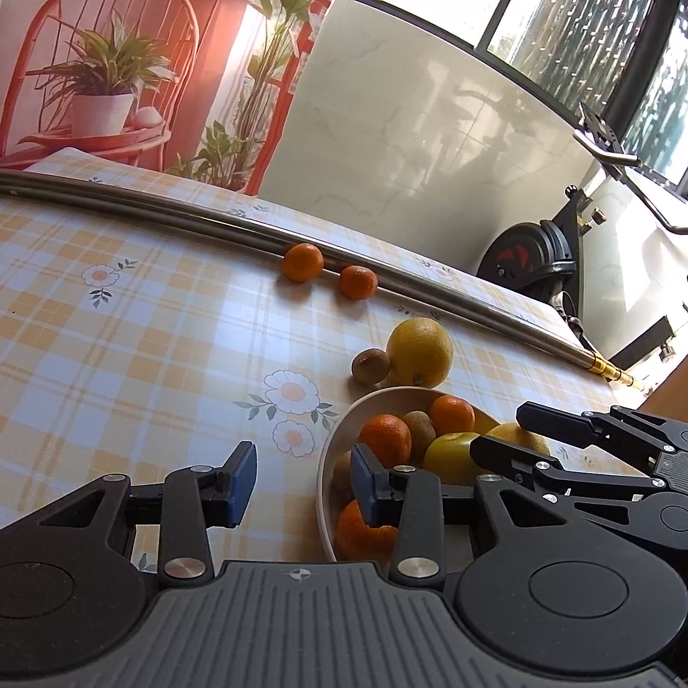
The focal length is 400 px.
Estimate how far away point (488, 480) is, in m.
0.089
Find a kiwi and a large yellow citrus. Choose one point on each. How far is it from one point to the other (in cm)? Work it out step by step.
Kiwi: at (371, 366), depth ≈ 28.5 cm
Large yellow citrus: at (418, 350), depth ≈ 28.3 cm
Offset in the image plane ≈ 3.7 cm
Depth offset = 28.5 − 28.3 = 0.2 cm
Straight-line distance = √(offset in the image plane² + depth offset²) = √(3.7² + 0.2²) = 3.7 cm
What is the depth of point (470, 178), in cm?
135.9
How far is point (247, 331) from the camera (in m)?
0.297
